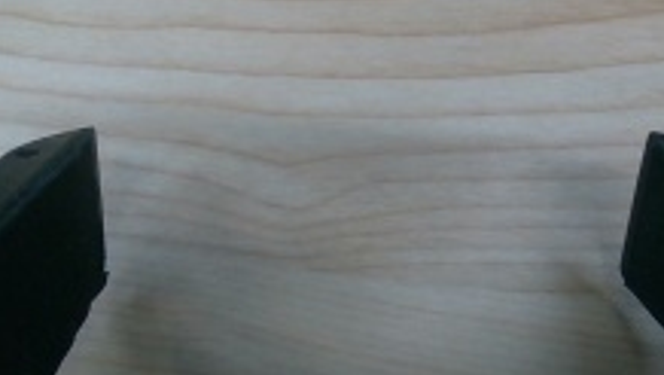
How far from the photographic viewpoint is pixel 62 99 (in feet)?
0.405

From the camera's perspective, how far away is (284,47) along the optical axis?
0.130 m

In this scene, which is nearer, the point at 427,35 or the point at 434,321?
the point at 434,321

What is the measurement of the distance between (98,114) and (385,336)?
0.066m

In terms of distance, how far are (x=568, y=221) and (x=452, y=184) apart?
0.020 metres

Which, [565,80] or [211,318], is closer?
[211,318]

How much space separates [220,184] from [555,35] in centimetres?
7.3

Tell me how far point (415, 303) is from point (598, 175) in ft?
0.134

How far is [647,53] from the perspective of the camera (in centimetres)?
13.1

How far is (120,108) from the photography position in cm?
12.3

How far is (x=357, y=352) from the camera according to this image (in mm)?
104

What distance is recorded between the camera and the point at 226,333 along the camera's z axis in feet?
0.344

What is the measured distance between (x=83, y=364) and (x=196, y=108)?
4.9 cm

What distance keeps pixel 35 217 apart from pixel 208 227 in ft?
0.137

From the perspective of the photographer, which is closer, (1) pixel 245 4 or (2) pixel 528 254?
(2) pixel 528 254

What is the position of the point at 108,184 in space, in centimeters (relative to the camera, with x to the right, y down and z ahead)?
(-4.0, -0.1, 11.6)

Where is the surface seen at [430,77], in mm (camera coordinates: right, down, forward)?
(19, -21, 127)

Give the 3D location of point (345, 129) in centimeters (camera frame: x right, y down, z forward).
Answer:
(0.2, -1.1, 12.2)

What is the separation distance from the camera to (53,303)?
0.253 feet

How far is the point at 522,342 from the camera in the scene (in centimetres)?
10.6

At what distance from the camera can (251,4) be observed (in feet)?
0.441
